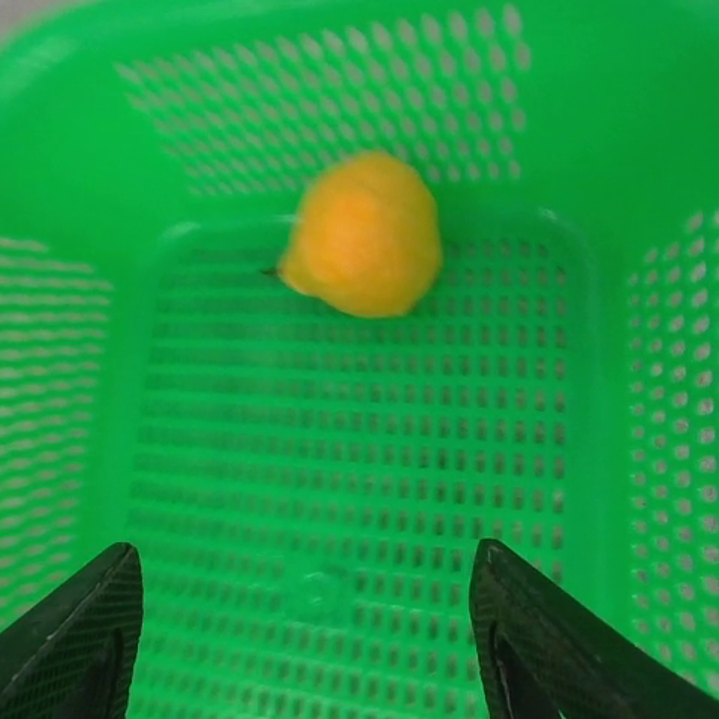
**Question:** In terms of the image's left and right, which way does the green basket near column 89, row 373 go to reach the yellow fruit near column 363, row 253? Answer in JSON.
**Answer:** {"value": "right"}

**Question:** When the yellow fruit near column 363, row 253 is moved to the green basket near column 89, row 373, is the motion up or down in the image? Answer in JSON.
**Answer:** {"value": "down"}

**Question:** Is the yellow fruit near column 363, row 253 narrow enough to be grasped by fingers that can open only to 11 centimetres? Answer in JSON.
**Answer:** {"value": true}

